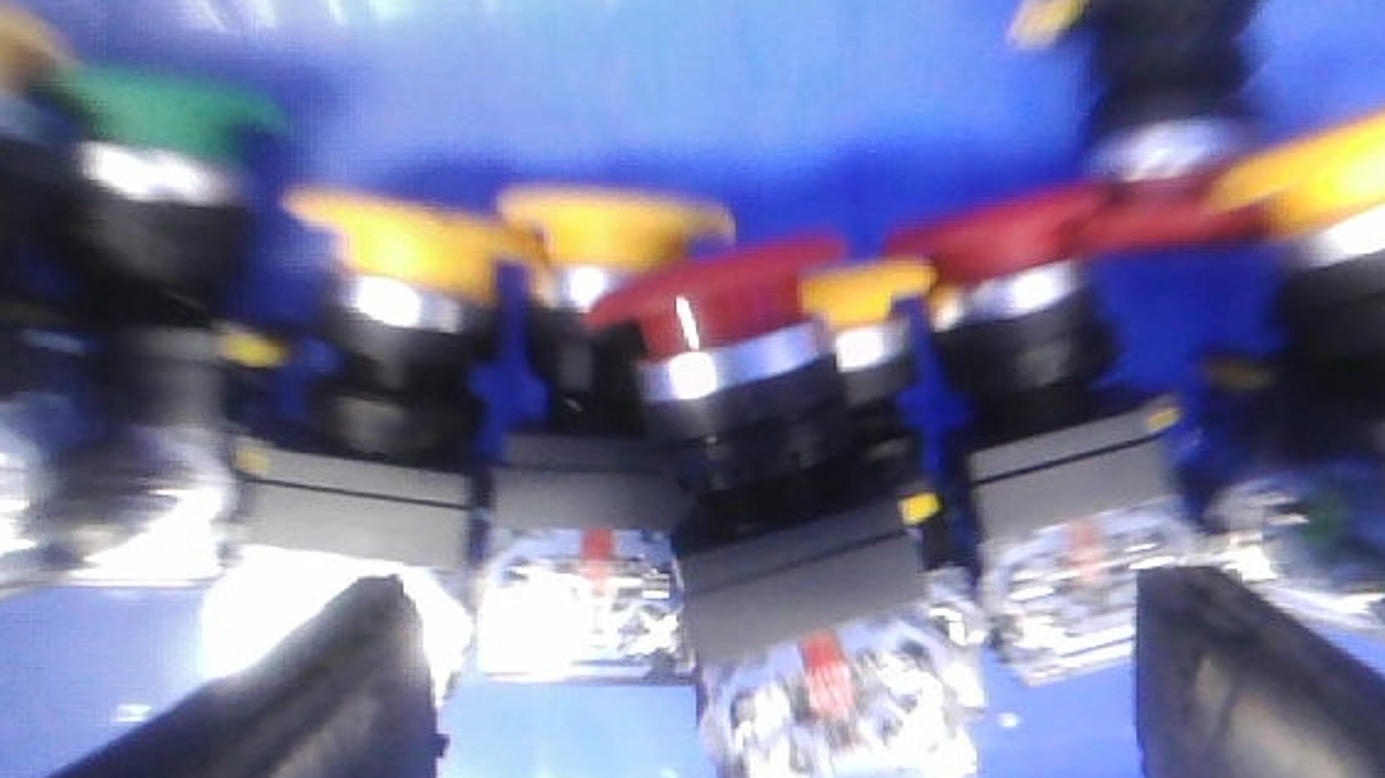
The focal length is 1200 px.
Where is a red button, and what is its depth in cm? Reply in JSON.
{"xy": [714, 301], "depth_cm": 16.3}
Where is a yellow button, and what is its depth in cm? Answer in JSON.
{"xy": [594, 227], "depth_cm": 18.7}
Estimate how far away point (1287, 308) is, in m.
0.185
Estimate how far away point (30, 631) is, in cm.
20.9
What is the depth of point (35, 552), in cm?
15.5
